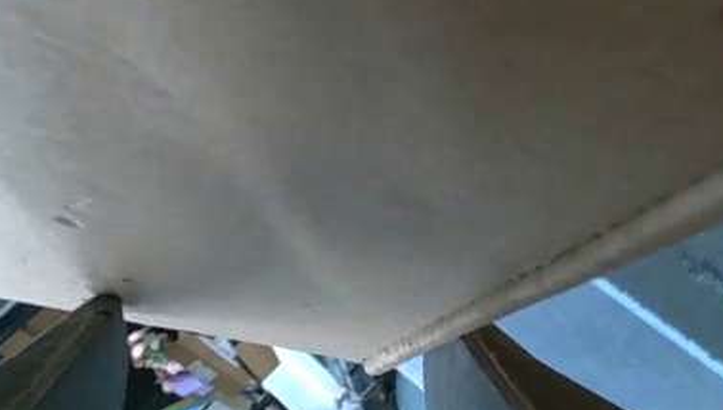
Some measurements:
The distance separating the surface at (x=678, y=343) and the surface at (x=153, y=307) is roughly 291mm.
The camera sees the surface at (x=102, y=401) at a depth of 126mm.
From the viewpoint of this photo, the surface at (x=425, y=48) is 66mm away.
Going straight from the surface at (x=65, y=94) to the surface at (x=217, y=227) covers 30mm.
